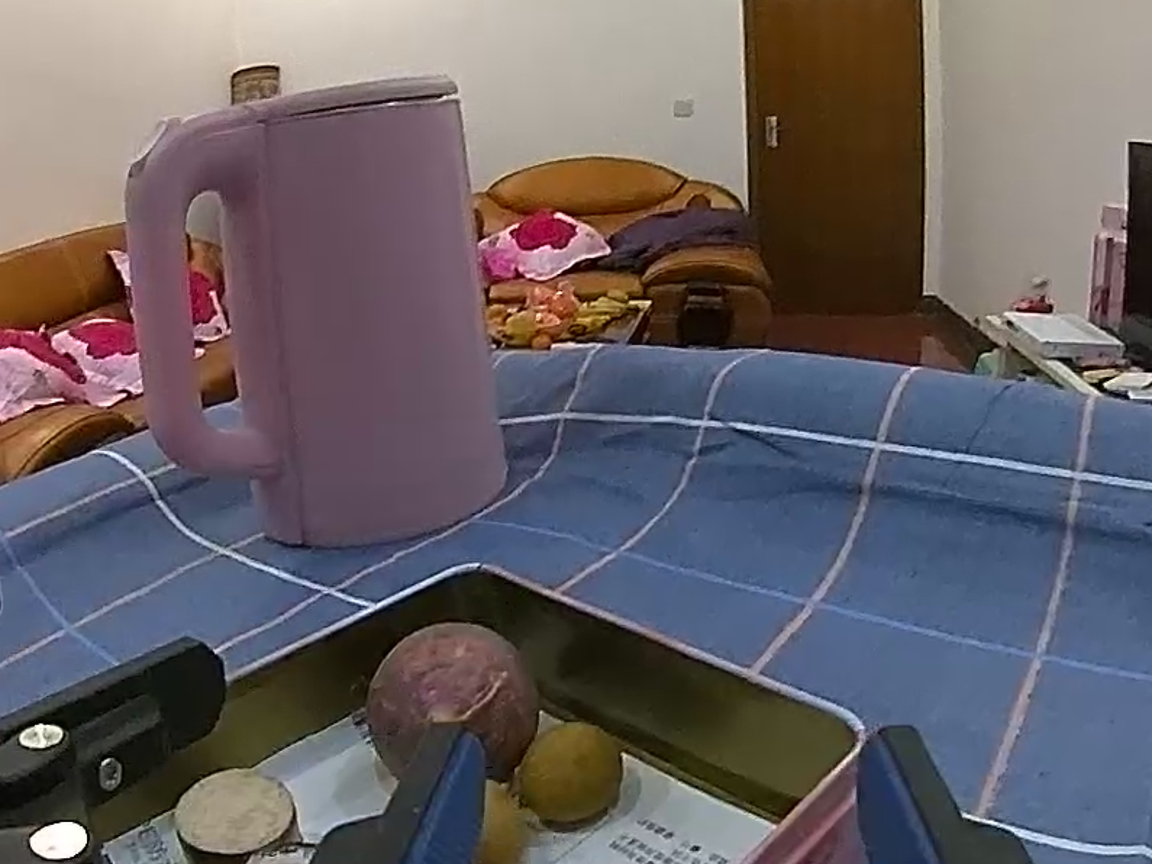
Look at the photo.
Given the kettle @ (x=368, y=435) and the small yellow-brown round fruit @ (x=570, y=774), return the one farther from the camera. kettle
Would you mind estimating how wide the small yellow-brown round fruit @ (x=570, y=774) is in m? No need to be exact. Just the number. 0.03
